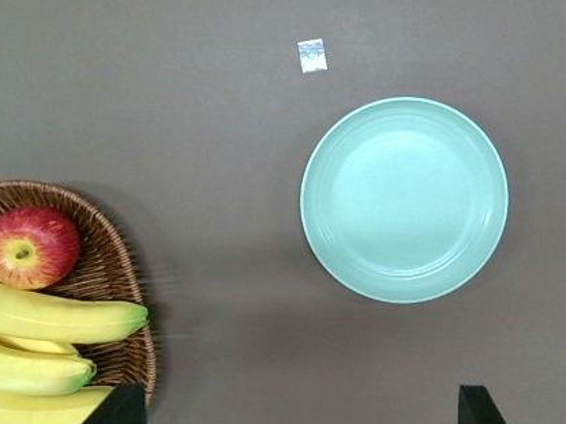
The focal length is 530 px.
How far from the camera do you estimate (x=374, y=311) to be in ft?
1.745

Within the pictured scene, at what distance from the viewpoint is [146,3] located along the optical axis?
506mm

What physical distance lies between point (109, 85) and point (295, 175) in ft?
0.646

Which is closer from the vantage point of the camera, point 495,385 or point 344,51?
point 344,51

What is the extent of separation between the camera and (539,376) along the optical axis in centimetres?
52.7

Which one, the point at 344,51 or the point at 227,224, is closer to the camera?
the point at 344,51

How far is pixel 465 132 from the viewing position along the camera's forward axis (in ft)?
1.591

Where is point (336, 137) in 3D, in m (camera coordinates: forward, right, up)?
(0.494, 0.051, 0.071)

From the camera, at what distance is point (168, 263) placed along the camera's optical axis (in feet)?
1.777

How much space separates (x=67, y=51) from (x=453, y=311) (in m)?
0.455

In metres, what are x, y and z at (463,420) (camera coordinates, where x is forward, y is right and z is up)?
(0.142, 0.050, -0.057)

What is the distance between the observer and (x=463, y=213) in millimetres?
505

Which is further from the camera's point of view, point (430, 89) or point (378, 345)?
point (378, 345)

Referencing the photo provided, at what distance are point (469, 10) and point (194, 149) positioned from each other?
0.297 metres

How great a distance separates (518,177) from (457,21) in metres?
0.164

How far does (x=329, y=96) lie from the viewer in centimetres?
50.5

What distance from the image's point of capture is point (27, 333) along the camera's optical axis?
49.1 cm

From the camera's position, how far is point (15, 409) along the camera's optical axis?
1.685 feet

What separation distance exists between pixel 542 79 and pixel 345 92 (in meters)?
0.192

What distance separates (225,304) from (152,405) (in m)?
0.133

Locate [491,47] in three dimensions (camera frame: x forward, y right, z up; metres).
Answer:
(0.485, 0.201, 0.159)
